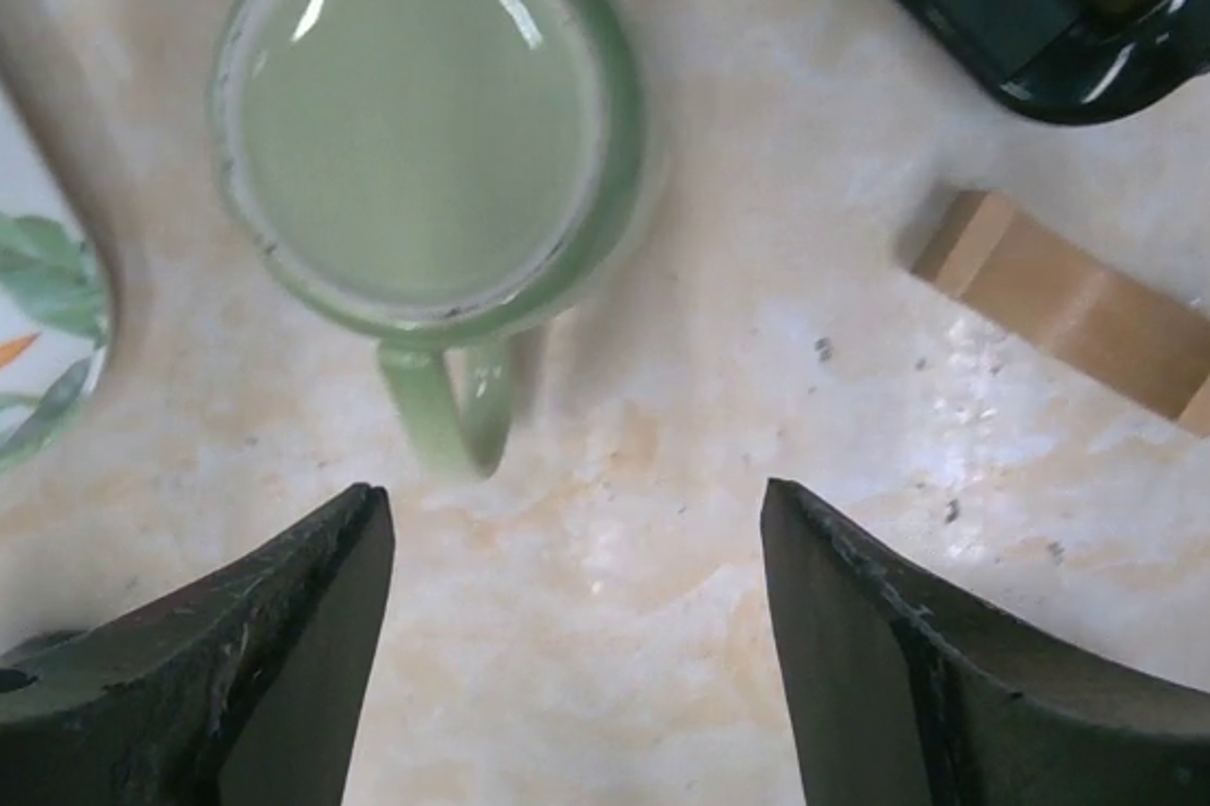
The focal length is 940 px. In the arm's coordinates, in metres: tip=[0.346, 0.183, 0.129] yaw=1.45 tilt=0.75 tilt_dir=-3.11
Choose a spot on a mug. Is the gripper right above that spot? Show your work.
Mug: pixel (429, 122)
Spot straight below the gripper: (639, 392)
Offset right in the image ≈ -0.030 m
Offset up in the image ≈ 0.061 m
Image right, in the arm's axes = (cos(yaw), sin(yaw)) = (cos(1.45), sin(1.45)) = (0.121, 0.993)
Image up, in the arm's axes = (-sin(yaw), cos(yaw)) = (-0.993, 0.121)
Move = offset right × image right + offset up × image up = -0.030 × (0.121, 0.993) + 0.061 × (-0.993, 0.121) = (-0.064, -0.022) m
New position = tip + move = (0.346, 0.183) + (-0.064, -0.022) = (0.282, 0.161) m
Distance to move = √((-0.064)² + (-0.022)²) = 0.068 m
Lined up (within 0.02 m)? 0.068 ≥ 0.02, so no
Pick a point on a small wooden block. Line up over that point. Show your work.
Small wooden block: pixel (1115, 329)
Spot straight below the gripper: (639, 392)
Offset right in the image ≈ 0.117 m
Offset up in the image ≈ 0.020 m
Image right, in the arm's axes = (cos(yaw), sin(yaw)) = (cos(1.45), sin(1.45)) = (0.121, 0.993)
Image up, in the arm's axes = (-sin(yaw), cos(yaw)) = (-0.993, 0.121)
Move = offset right × image right + offset up × image up = 0.117 × (0.121, 0.993) + 0.020 × (-0.993, 0.121) = (-0.006, 0.119) m
New position = tip + move = (0.346, 0.183) + (-0.006, 0.119) = (0.340, 0.302) m
Distance to move = √((-0.006)² + 0.119²) = 0.119 m
Already lined up (within 0.02 m)? 0.119 ≥ 0.02, so no
